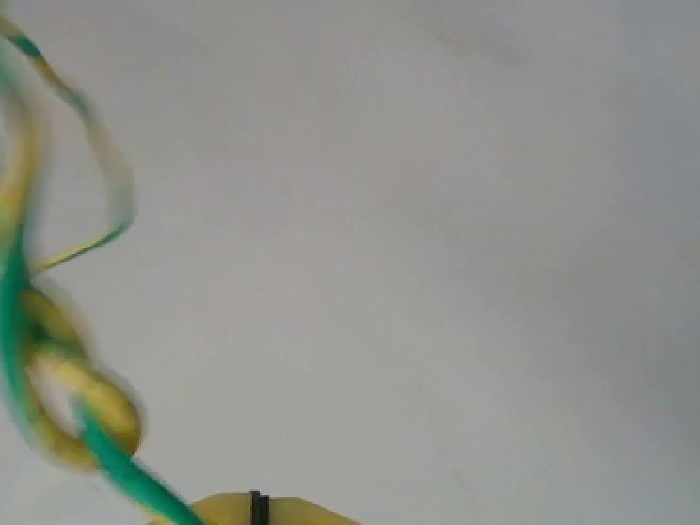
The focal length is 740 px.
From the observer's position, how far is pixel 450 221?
33.0 cm

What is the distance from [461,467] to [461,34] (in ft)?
0.69

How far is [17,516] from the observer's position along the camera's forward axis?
1.042 ft

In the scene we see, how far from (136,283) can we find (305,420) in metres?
0.12

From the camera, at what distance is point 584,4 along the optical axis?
1.190ft

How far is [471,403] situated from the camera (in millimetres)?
294

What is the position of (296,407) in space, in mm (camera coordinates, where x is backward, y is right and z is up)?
(-310, -23, -61)

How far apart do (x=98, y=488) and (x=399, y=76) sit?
24.1 centimetres

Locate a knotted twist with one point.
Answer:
[2,286]

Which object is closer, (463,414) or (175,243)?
(463,414)

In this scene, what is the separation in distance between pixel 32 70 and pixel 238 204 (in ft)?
0.63

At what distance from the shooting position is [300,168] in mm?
363

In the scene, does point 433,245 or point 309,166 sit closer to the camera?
point 433,245

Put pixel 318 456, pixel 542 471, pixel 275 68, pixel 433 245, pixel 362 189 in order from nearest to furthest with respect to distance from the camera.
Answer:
pixel 542 471
pixel 318 456
pixel 433 245
pixel 362 189
pixel 275 68

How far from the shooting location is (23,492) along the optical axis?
1.058 feet

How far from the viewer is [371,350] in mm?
313

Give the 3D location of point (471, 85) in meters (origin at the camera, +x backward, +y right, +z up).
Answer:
(-0.359, 0.056, 0.083)

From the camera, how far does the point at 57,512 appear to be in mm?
314
